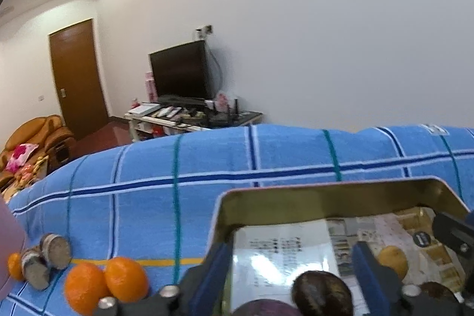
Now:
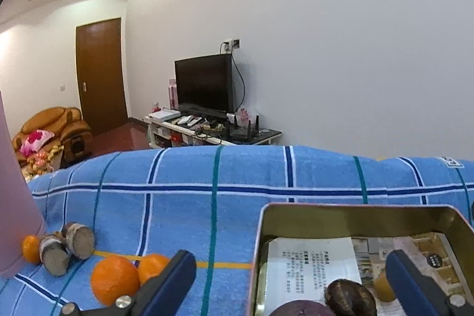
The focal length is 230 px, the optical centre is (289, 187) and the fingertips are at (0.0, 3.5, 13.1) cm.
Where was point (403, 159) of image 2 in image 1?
[380, 128]
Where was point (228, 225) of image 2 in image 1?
[193, 217]
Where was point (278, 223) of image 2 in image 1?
[241, 211]
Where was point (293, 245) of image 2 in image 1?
[261, 233]
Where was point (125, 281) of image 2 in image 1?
[93, 288]
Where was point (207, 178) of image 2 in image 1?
[167, 170]
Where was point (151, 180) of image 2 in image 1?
[115, 180]
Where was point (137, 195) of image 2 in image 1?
[103, 197]
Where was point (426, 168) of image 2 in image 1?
[407, 137]
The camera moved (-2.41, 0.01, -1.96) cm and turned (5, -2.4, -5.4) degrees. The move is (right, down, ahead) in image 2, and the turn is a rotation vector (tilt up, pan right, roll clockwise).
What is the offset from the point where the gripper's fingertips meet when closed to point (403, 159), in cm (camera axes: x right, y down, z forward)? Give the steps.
Same point in image 1: (380, 128)
Lens distortion: too large to triangulate
Estimated depth ~ 26.8 cm
Right of the camera ~ 14.6 cm
Down from the camera ~ -3.6 cm
From the fingertips = (right, down, depth) - fingertips = (14.6, -3.6, 26.8) - (0.0, 3.5, 13.1) = (14.6, -7.1, 13.7) cm
Between the fingers? no
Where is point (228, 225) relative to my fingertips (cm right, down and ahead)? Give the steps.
Same point in image 1: (193, 217)
Lens distortion: too large to triangulate
Estimated depth ~ 21.7 cm
Right of the camera ~ -6.0 cm
Down from the camera ~ 3.7 cm
From the fingertips = (right, down, depth) - fingertips = (-6.0, 3.7, 21.7) - (0.0, 3.5, 13.1) = (-6.0, 0.2, 8.6) cm
Between the fingers? no
